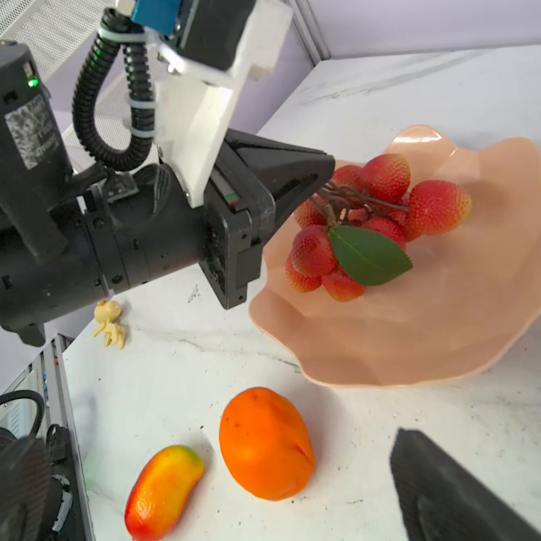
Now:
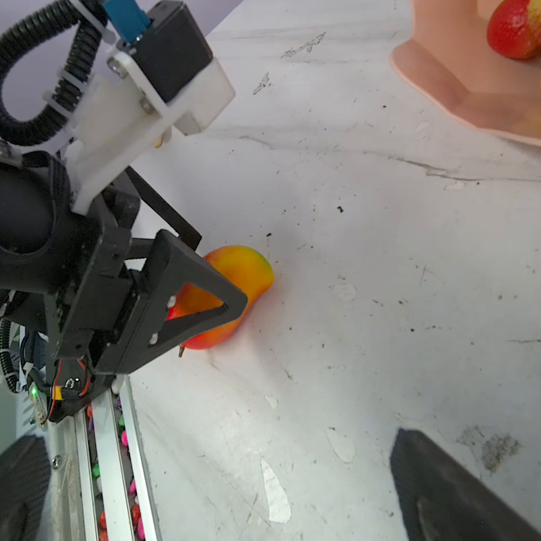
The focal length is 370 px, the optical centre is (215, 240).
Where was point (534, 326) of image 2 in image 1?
[358, 489]
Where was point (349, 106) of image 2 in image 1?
[248, 316]
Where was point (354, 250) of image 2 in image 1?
hidden
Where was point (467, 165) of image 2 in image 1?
hidden
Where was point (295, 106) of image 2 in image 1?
[215, 314]
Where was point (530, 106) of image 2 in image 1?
[339, 326]
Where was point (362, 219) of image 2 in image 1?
hidden
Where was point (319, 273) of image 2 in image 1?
hidden
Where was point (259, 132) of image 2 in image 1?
[193, 335]
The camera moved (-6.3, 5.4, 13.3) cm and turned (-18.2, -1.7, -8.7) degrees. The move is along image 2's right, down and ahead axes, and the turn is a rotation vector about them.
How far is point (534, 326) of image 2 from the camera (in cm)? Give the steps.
In image 1: (358, 489)
Lens distortion: small, but non-square pixels can throw off triangulation
Depth ≈ 18.2 cm
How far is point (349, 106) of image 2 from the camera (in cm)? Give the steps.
In image 1: (248, 316)
Lens distortion: small, but non-square pixels can throw off triangulation
Depth ≈ 31.2 cm
